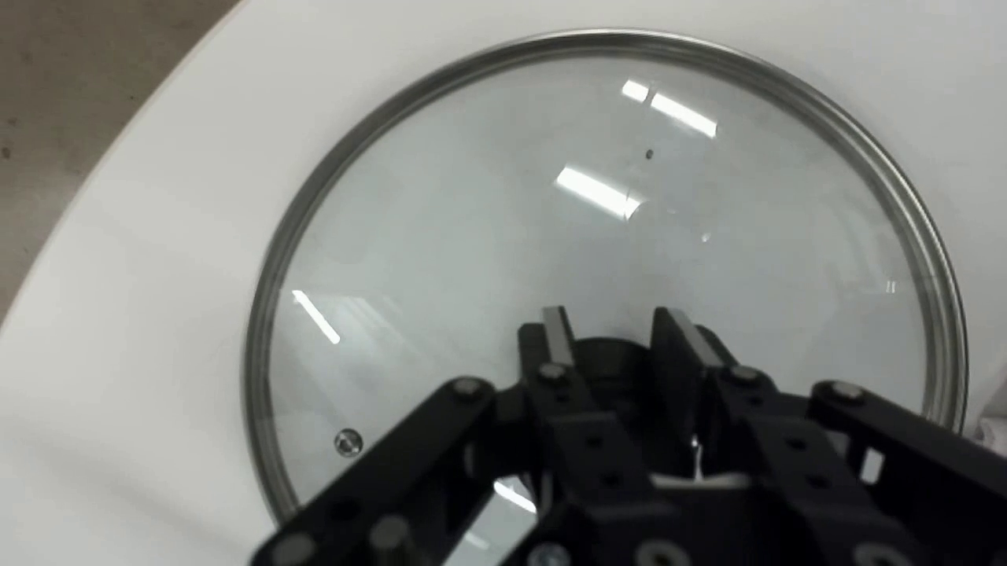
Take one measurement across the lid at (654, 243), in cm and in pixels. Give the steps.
Physical span ≈ 23.4 cm
Endpoints: (256, 299), (922, 207)
Span in the image = √((922 − 256)² + (299 − 207)²) = 672 px
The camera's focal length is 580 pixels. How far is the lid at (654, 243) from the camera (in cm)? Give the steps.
Distance = focal length × physical span ÷ span in the image = 580 × 23.4 ÷ 672 = 20.2 cm
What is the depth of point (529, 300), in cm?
20.5
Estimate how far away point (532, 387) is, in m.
0.124
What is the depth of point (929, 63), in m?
0.189
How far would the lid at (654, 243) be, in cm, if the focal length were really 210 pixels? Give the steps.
Distance = focal length × physical span ÷ span in the image = 210 × 23.4 ÷ 672 = 7.3 cm
